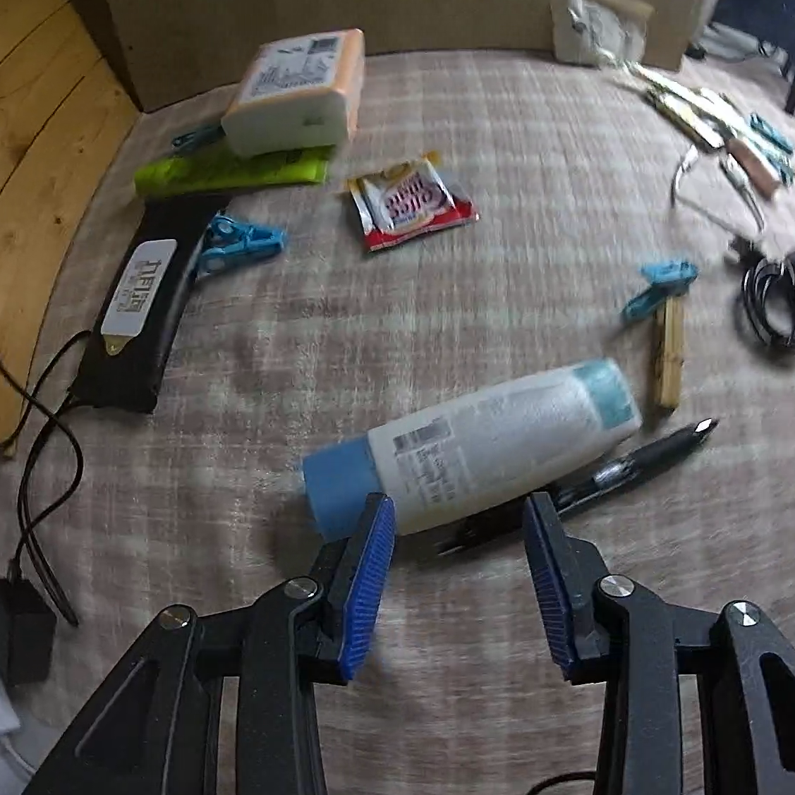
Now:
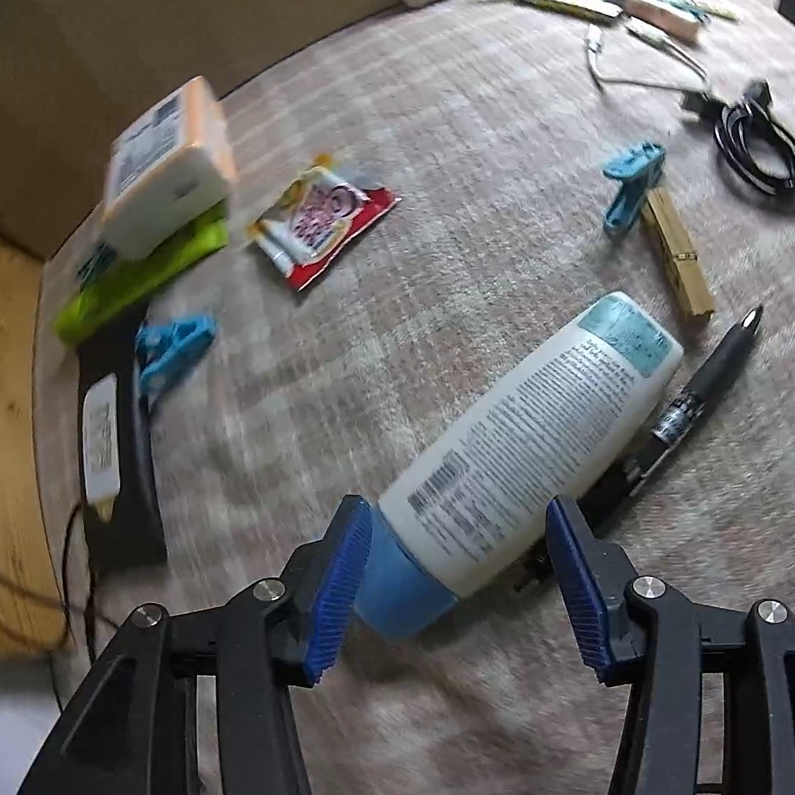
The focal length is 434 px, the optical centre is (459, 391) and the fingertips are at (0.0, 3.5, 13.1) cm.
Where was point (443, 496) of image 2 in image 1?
[422, 446]
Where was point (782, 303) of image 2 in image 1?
[735, 427]
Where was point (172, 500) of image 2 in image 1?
[180, 366]
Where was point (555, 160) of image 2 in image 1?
[610, 244]
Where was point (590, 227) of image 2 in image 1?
[613, 306]
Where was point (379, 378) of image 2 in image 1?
[404, 344]
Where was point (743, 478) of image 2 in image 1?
[649, 543]
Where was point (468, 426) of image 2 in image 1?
[460, 405]
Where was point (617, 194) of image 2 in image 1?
[644, 290]
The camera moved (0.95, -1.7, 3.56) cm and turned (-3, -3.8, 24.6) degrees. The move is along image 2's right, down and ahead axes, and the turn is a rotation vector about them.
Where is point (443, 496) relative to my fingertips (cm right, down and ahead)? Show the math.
In image 1: (422, 446)
Lens distortion: small
Corrected for the turn = (422, 446) rotated by (3, 3.8, -24.6) degrees = (471, 428)
Disparity in y = 428 − 496 = -68 px
Pixels from centre = 428 − 391 = 37 px
Depth = (focal length × move down − pixels from centre × move ahead) / disparity = (434 × (-1.7) − 37 × 3.56) / (-68) = (-737.8 − 131.72) / (-68) = -869.52 / (-68) = 12.8 cm
Right of the camera = (x − centre x) × depth / focal length = (443 − 459) × 12.8 / 434 = -0.5 cm
Down from the camera = (y − centre y) × depth / focal length = (496 − 391) × 12.8 / 434 = 3.1 cm
Offset = (right, down, depth) − fingertips = (-0.5, 3.1, 12.8) − (0.0, 3.5, 13.1) = (-0.5, -0.4, -0.3) cm
Between the fingers? yes
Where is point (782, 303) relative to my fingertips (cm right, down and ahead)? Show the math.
In image 1: (735, 427)
Lens distortion: too large to triangulate
Estimated depth ≈ 14.8 cm
Right of the camera ≈ 14.1 cm
Down from the camera ≈ -3.8 cm
Offset = (right, down, depth) − fingertips = (14.1, -3.8, 14.8) − (0.0, 3.5, 13.1) = (14.1, -7.3, 1.7) cm
Between the fingers? no
